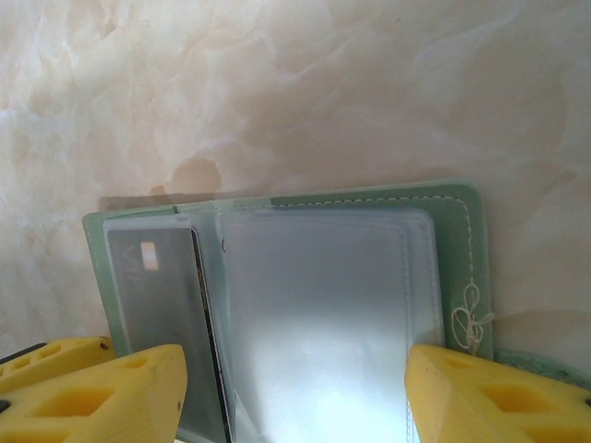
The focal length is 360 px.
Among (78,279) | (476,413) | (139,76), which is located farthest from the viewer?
(78,279)

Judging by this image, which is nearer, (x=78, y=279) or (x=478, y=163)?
(x=478, y=163)

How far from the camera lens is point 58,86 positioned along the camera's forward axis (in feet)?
0.563

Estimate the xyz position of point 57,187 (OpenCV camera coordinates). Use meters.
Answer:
(-0.126, -0.020, 0.190)

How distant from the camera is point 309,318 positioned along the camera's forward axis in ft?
0.349

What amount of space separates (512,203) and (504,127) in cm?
1.7

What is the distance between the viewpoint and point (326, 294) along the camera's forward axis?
0.102 metres

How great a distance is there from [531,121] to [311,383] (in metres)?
0.091

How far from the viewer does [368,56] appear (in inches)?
3.60

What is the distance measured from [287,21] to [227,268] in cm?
7.7

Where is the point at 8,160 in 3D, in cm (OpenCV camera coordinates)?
(-17.3, -3.9, 21.7)

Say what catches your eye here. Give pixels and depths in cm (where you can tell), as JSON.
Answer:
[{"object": "sleeved credit card", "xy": [152, 304], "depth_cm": 14.5}, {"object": "card holder", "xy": [443, 208], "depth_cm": 8.6}, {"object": "empty clear sleeve", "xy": [319, 315]}]

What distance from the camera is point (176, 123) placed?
0.133 meters

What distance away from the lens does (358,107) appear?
95mm

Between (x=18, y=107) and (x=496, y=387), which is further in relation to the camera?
(x=18, y=107)

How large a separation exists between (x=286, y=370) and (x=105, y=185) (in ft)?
0.385

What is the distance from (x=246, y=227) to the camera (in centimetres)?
11.4

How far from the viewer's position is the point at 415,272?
0.089 metres
